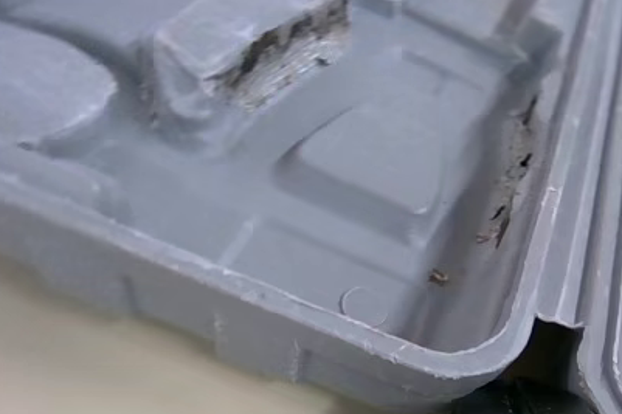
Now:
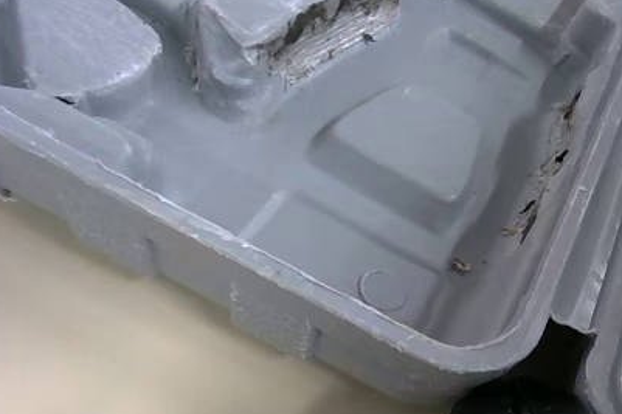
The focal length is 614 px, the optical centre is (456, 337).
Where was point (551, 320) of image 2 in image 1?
moved
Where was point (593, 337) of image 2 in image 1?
moved
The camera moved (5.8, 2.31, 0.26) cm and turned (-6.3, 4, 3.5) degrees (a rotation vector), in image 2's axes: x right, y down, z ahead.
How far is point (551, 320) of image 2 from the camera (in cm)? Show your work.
Match in image 1: it moved, so can't triangulate
Depth by eye ≈ 8.6 cm
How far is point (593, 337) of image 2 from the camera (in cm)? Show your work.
Match in image 1: it moved, so can't triangulate
Depth by eye ≈ 8.6 cm
